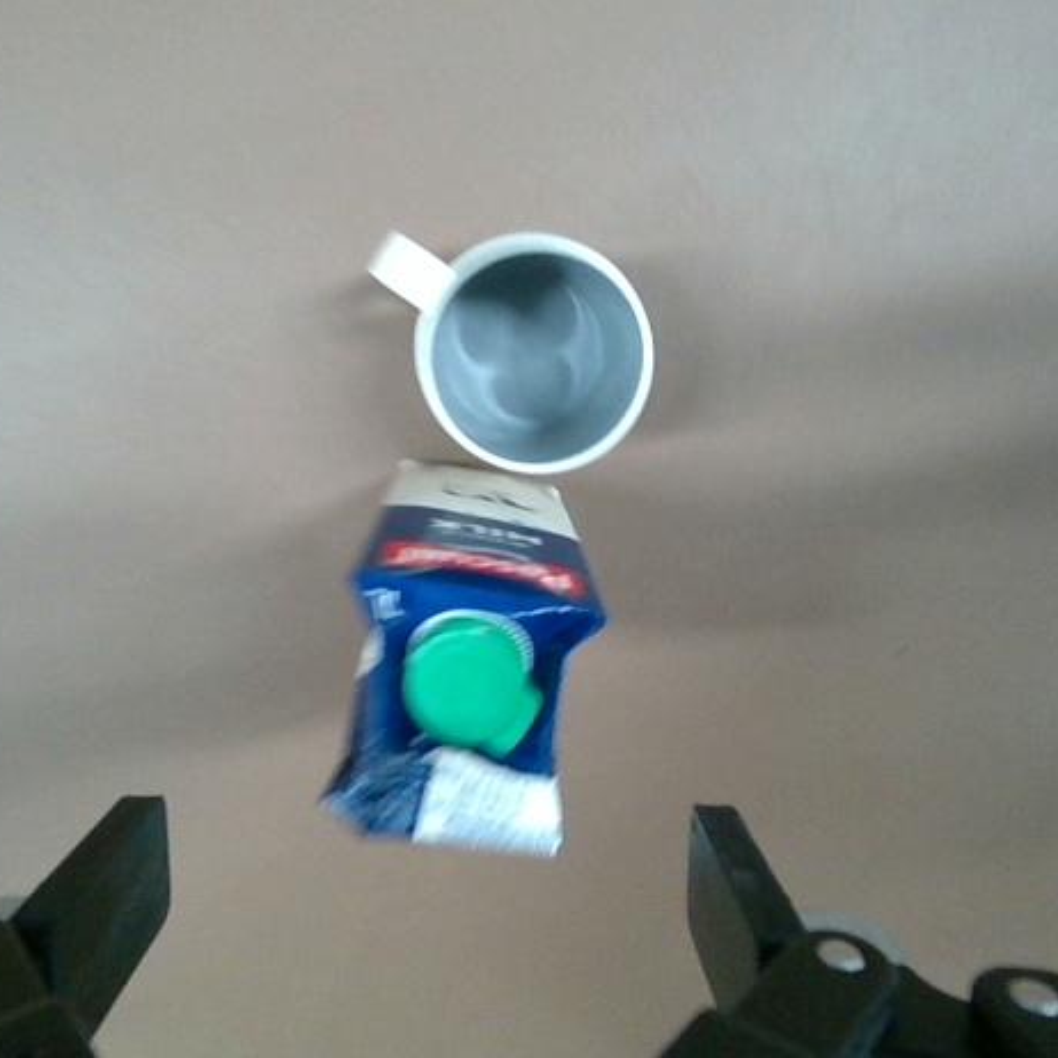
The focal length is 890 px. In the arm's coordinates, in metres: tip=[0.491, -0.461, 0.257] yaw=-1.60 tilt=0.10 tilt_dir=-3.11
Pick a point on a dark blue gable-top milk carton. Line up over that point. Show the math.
Dark blue gable-top milk carton: pixel (475, 589)
Spot straight below the gripper: (445, 702)
Offset right in the image ≈ 0.008 m
Offset up in the image ≈ 0.028 m
Image right, in the arm's axes = (cos(yaw), sin(yaw)) = (cos(-1.60), sin(-1.60)) = (-0.029, -1.000)
Image up, in the arm's axes = (-sin(yaw), cos(yaw)) = (1.000, -0.029)
Move = offset right × image right + offset up × image up = 0.008 × (-0.029, -1.000) + 0.028 × (1.000, -0.029) = (0.028, -0.009) m
New position = tip + move = (0.491, -0.461) + (0.028, -0.009) = (0.519, -0.470) m
Distance to move = √(0.028² + (-0.009)²) = 0.029 m
Lined up to begin with (within 0.02 m)? 0.029 ≥ 0.02, so no
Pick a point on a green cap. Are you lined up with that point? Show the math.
Green cap: pixel (470, 692)
Spot straight below the gripper: (445, 702)
Offset right in the image ≈ 0.007 m
Offset up in the image ≈ 0.002 m
Image right, in the arm's axes = (cos(yaw), sin(yaw)) = (cos(-1.60), sin(-1.60)) = (-0.029, -1.000)
Image up, in the arm's axes = (-sin(yaw), cos(yaw)) = (1.000, -0.029)
Move = offset right × image right + offset up × image up = 0.007 × (-0.029, -1.000) + 0.002 × (1.000, -0.029) = (0.002, -0.007) m
New position = tip + move = (0.491, -0.461) + (0.002, -0.007) = (0.493, -0.468) m
Distance to move = √(0.002² + (-0.007)²) = 0.007 m
Lined up (within 0.02 m)? 0.007 < 0.02, so yes
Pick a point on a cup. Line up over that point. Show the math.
Cup: pixel (532, 342)
Spot straight below the gripper: (445, 702)
Offset right in the image ≈ 0.035 m
Offset up in the image ≈ 0.095 m
Image right, in the arm's axes = (cos(yaw), sin(yaw)) = (cos(-1.60), sin(-1.60)) = (-0.029, -1.000)
Image up, in the arm's axes = (-sin(yaw), cos(yaw)) = (1.000, -0.029)
Move = offset right × image right + offset up × image up = 0.035 × (-0.029, -1.000) + 0.095 × (1.000, -0.029) = (0.094, -0.038) m
New position = tip + move = (0.491, -0.461) + (0.094, -0.038) = (0.585, -0.499) m
Distance to move = √(0.094² + (-0.038)²) = 0.101 m
Lined up to begin with (within 0.02 m)? 0.101 ≥ 0.02, so no
